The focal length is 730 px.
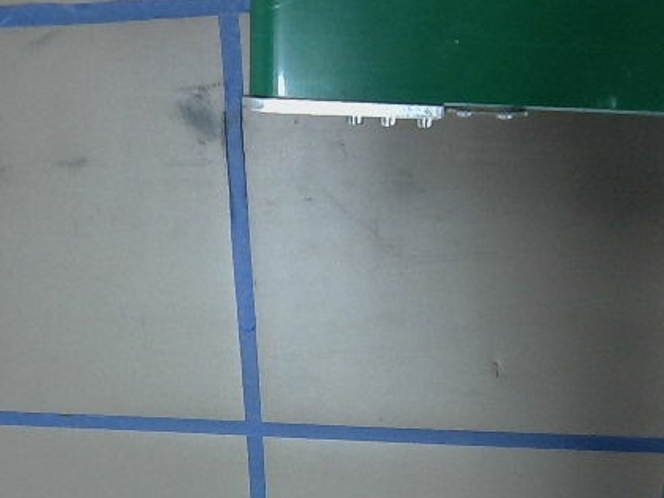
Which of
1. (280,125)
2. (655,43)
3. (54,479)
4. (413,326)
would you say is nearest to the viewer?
(655,43)

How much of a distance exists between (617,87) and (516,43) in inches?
1.66

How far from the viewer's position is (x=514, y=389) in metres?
0.411

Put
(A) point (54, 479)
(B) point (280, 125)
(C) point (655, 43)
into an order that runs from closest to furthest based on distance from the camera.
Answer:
(C) point (655, 43) → (B) point (280, 125) → (A) point (54, 479)

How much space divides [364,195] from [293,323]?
3.29 inches

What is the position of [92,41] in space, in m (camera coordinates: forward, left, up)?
(0.373, 0.122, 0.105)

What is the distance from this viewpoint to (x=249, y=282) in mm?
405

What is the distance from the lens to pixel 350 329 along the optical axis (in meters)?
0.409

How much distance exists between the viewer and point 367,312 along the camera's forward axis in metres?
0.404

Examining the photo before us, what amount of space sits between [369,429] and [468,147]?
0.171 metres

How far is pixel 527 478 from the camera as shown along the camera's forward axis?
427mm

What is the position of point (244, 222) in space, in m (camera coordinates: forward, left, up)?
(0.395, 0.048, 0.014)

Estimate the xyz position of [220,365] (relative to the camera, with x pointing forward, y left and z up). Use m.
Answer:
(0.423, 0.065, -0.069)

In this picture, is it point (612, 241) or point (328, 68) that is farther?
point (612, 241)

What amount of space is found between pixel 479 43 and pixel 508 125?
8.5cm

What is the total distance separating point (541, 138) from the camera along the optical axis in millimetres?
370

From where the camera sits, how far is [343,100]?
0.987 feet

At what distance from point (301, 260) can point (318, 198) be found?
0.118ft

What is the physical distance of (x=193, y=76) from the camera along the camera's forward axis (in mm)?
374

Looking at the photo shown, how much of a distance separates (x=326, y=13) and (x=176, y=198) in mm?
144

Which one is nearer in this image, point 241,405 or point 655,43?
point 655,43

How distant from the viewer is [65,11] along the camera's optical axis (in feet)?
1.214

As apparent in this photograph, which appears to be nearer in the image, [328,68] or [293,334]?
[328,68]
